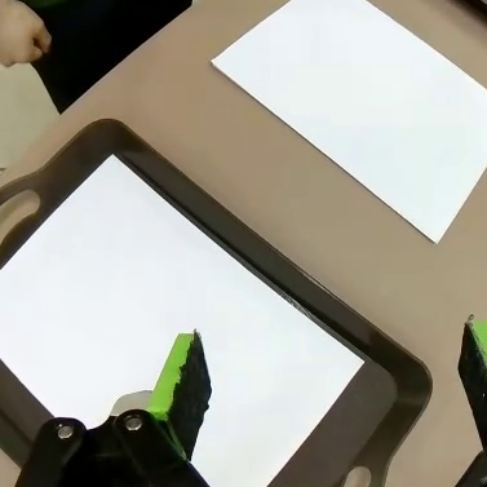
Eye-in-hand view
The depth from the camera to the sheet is 49.6 centimeters.
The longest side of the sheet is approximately 29.8 centimeters.
